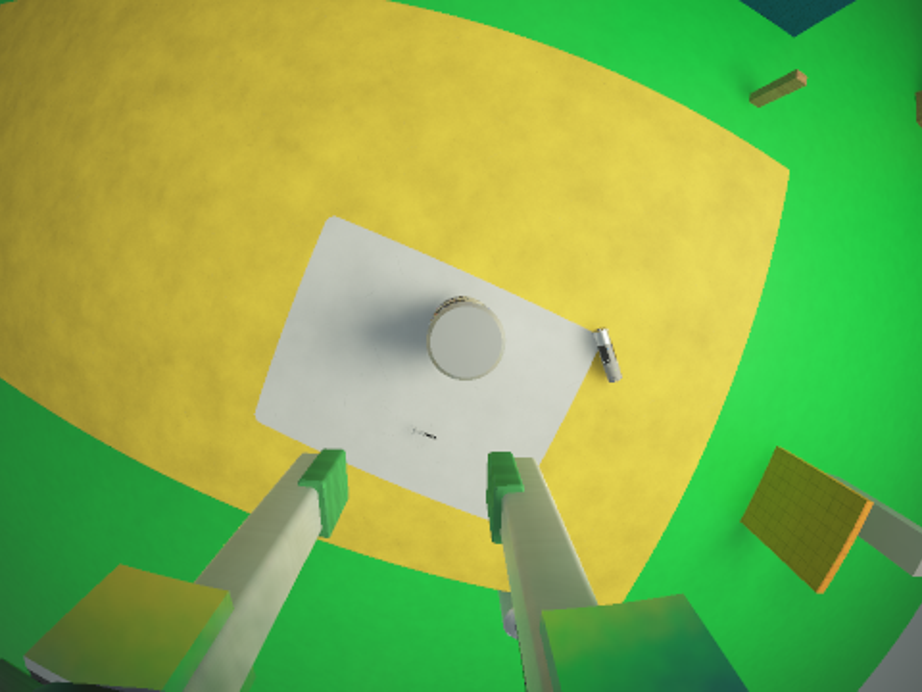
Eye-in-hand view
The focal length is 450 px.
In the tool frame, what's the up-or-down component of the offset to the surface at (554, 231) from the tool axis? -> up by 0.111 metres
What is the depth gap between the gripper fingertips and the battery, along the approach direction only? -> 0.393 metres
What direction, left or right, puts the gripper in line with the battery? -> right
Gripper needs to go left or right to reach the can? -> right
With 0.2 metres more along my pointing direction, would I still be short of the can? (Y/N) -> Y
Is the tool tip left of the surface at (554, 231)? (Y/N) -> Y
